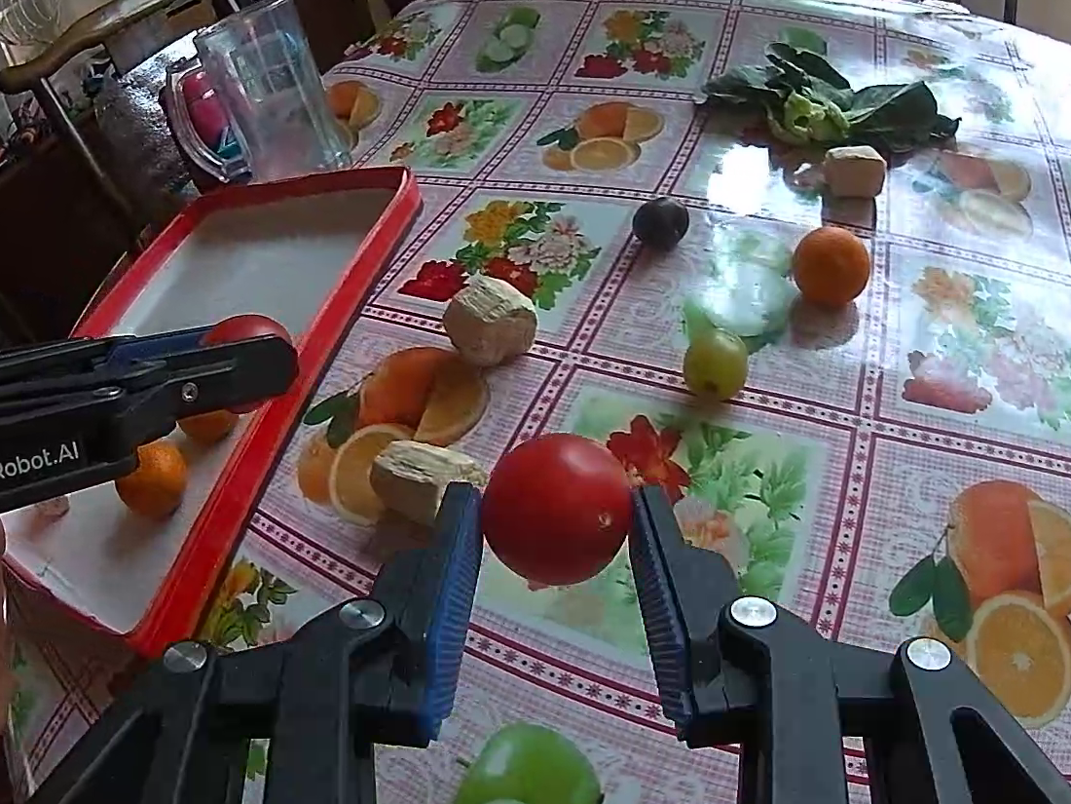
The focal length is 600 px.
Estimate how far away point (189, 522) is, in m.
0.222
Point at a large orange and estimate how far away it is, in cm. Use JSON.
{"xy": [992, 548], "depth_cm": 15.6}
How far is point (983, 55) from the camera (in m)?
0.348
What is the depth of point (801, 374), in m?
0.226
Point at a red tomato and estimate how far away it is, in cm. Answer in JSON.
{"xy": [560, 499], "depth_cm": 10.9}
